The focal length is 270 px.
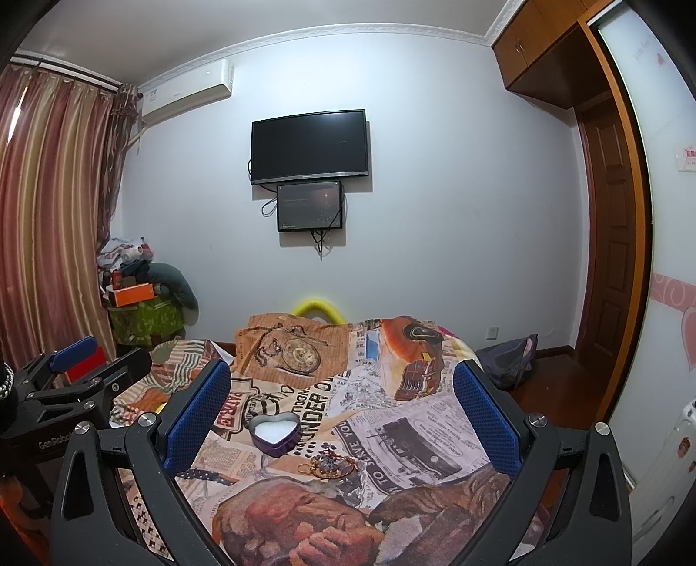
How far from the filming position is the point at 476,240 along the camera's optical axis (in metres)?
1.552

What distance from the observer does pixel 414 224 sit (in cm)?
157.2

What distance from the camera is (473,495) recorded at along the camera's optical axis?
251 mm

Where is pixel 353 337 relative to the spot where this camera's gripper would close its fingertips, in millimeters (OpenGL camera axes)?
(56, -153, -897)

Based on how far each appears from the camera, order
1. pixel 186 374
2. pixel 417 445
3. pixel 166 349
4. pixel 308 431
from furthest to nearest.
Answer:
pixel 166 349
pixel 186 374
pixel 308 431
pixel 417 445

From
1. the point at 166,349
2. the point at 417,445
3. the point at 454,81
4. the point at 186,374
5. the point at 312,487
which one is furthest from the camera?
the point at 454,81

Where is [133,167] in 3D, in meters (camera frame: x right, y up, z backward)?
(-1.782, 1.045, -1.645)

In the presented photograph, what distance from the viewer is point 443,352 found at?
798 mm

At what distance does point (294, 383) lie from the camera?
75.8cm

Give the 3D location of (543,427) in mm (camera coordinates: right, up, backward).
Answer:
(70, -48, -63)

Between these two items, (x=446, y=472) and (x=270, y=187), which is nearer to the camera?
(x=446, y=472)

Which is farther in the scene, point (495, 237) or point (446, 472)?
point (495, 237)

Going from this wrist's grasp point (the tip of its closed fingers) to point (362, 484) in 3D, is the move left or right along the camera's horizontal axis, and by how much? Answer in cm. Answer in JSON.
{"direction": "right", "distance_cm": 3.1}

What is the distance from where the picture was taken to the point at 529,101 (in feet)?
4.153

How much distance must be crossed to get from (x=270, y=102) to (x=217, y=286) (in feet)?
4.438

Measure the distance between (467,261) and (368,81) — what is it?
1.372 meters

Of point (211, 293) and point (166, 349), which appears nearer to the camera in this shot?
point (166, 349)

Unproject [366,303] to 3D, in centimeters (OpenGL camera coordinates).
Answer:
(17.7, -10.0, -170.2)

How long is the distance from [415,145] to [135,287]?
1.970 m

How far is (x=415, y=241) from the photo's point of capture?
1595 mm

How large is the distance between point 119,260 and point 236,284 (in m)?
0.947

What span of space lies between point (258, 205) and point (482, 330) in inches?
68.44

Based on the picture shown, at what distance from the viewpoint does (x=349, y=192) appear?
1.568 m

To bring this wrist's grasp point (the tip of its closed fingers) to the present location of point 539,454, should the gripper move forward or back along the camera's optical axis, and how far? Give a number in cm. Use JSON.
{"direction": "back", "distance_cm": 7.7}

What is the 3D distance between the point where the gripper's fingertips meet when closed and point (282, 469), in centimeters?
32.1

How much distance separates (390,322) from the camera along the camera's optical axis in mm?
1033

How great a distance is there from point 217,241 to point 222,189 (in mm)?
368
